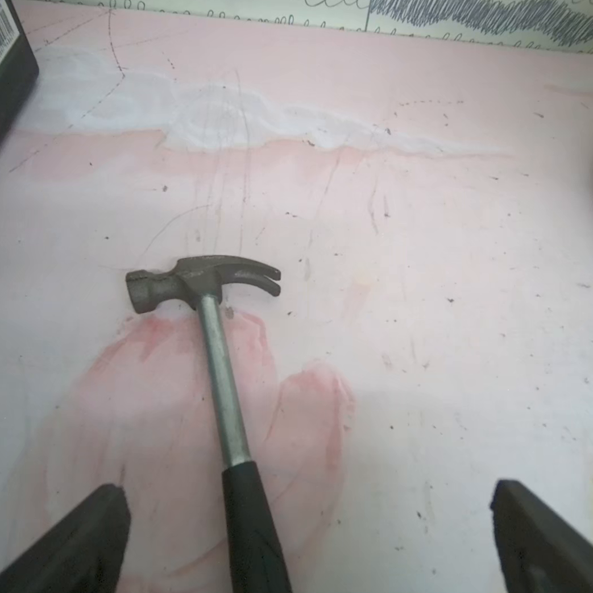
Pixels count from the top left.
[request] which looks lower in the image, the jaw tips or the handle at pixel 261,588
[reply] The handle at pixel 261,588.
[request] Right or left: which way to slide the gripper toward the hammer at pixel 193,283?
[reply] Left.
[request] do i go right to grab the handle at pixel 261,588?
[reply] No.
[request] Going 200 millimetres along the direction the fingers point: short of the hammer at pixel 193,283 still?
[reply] No.
